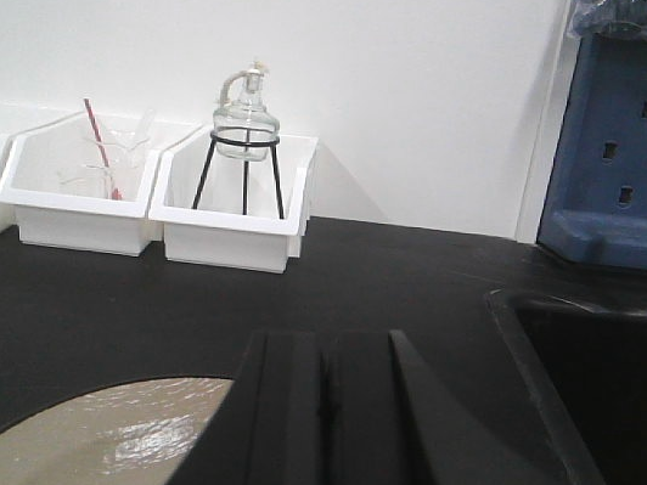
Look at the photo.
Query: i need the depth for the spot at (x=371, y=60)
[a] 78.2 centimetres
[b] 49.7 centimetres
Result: [a]
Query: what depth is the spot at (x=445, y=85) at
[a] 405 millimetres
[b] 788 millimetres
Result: [b]
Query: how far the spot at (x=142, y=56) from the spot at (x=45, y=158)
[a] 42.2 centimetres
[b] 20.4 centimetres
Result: [b]
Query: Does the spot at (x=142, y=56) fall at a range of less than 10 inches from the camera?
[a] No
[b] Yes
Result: [a]
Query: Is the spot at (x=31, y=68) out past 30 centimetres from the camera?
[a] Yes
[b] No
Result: [a]
